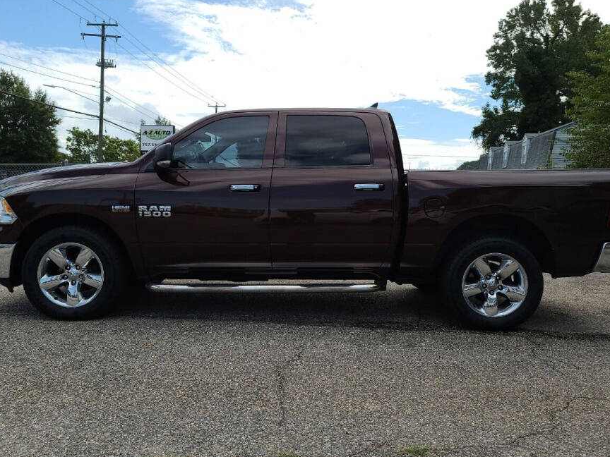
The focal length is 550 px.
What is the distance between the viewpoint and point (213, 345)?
13.7 feet

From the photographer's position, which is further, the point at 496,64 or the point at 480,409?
the point at 496,64

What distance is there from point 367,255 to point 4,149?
63.8 meters

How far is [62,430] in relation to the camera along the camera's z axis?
2.76m

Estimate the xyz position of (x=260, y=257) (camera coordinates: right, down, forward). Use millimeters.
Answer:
(-380, 246, 4768)

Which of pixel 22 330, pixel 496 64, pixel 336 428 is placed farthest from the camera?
pixel 496 64

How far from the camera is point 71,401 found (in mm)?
3117

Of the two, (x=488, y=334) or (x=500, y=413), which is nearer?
(x=500, y=413)

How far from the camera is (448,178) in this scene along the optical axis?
4676 millimetres

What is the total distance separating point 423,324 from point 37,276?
3.39 meters

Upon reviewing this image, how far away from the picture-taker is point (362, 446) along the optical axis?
2.64 m

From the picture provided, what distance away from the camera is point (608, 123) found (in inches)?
846

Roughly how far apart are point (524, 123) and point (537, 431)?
59859mm

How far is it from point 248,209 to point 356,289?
1.14 metres

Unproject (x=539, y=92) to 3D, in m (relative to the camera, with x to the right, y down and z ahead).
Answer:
(24.24, -14.04, 57.39)

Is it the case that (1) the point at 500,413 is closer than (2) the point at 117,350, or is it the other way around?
(1) the point at 500,413

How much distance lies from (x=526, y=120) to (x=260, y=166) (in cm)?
5830

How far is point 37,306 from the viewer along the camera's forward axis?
15.7 ft

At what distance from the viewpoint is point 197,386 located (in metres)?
3.37

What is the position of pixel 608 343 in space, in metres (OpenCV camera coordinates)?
(2.43, 0.92, 4.47)

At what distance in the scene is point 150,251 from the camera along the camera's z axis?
15.7 feet

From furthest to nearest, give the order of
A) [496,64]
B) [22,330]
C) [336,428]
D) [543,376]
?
[496,64] → [22,330] → [543,376] → [336,428]

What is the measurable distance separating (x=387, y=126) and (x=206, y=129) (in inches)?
63.5
